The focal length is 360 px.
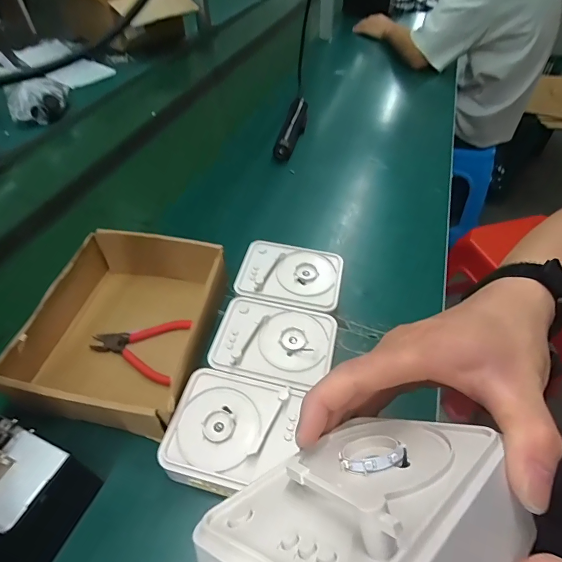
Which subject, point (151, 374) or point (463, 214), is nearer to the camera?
point (151, 374)

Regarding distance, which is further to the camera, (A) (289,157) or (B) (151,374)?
(A) (289,157)

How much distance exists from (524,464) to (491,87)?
1248 mm

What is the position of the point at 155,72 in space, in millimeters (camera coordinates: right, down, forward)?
(-325, -542, 944)

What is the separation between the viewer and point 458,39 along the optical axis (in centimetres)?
100.8

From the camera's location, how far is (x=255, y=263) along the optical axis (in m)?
0.465

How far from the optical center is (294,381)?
0.362 m

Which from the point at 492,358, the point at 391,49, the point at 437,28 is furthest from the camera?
the point at 391,49

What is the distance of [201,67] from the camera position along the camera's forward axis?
145.0 cm

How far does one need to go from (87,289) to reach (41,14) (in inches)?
43.67

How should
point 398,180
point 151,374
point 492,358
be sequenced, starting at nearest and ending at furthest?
point 492,358, point 151,374, point 398,180

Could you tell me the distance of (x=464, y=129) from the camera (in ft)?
3.987

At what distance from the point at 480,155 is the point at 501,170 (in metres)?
0.596

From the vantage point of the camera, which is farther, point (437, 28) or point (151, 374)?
point (437, 28)

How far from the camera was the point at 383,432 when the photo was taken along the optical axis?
0.681 ft

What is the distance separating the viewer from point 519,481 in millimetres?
146

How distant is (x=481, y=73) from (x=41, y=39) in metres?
1.332

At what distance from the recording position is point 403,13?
147.2 cm

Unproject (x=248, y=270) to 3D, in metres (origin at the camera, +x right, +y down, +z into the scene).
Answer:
(-0.041, -0.013, 0.455)

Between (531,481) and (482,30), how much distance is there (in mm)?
1222

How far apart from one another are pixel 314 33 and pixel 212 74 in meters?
0.514

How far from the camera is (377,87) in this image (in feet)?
3.347

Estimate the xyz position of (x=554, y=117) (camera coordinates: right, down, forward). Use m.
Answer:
(1.140, -0.683, 1.516)
